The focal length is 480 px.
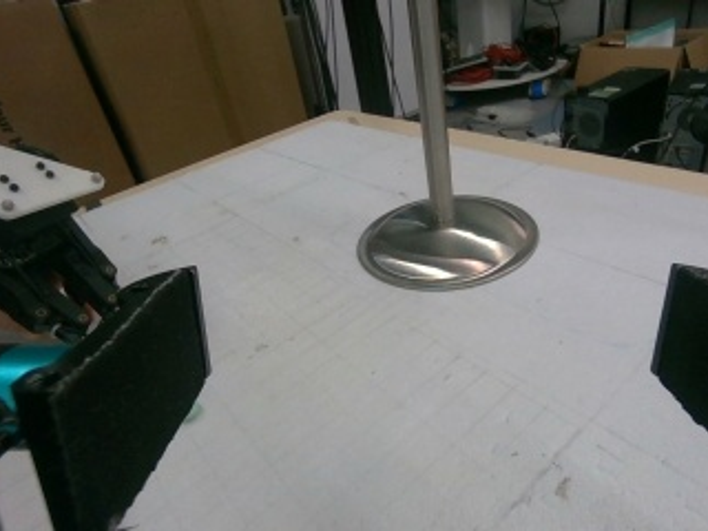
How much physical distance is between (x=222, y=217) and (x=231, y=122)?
163.7 cm

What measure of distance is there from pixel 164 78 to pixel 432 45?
1.795 m

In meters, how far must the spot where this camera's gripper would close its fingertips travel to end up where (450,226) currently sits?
0.285

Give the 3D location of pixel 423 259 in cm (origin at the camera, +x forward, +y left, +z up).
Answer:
(36.3, -5.3, 0.4)

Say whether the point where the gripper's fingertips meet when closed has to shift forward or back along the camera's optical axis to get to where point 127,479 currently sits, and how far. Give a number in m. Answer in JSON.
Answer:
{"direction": "back", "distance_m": 0.041}

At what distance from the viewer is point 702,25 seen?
2768 millimetres

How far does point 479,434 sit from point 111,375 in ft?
0.663

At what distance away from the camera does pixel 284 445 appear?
25.2cm

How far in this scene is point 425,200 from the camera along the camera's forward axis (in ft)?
1.495

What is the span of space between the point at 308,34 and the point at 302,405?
2074 millimetres

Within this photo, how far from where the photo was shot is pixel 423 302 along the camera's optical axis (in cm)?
33.2

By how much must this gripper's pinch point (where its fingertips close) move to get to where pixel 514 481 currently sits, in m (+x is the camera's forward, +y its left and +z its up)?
(0.097, -0.057, -0.089)

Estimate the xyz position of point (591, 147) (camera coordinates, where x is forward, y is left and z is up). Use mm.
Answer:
(1684, -856, 427)

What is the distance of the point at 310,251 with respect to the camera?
424 millimetres

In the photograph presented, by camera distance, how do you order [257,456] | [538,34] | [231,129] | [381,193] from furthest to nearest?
[538,34] > [231,129] > [381,193] > [257,456]

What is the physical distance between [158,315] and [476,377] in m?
0.217

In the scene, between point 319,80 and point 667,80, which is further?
point 319,80

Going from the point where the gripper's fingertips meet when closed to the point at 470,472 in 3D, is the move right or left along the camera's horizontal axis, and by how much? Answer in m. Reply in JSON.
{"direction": "right", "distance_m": 0.039}

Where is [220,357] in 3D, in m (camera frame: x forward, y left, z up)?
(0.324, 0.089, -0.061)

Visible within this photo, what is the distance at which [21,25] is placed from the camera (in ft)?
5.382

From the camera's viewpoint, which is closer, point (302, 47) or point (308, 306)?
point (308, 306)

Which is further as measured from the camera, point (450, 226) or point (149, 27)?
point (149, 27)

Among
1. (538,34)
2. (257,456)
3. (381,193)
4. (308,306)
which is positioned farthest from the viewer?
(538,34)

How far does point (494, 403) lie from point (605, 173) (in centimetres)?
30.6

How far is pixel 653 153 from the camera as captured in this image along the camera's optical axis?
172.1 centimetres

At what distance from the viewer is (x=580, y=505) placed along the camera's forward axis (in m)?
0.194

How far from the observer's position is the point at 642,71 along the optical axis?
5.820ft
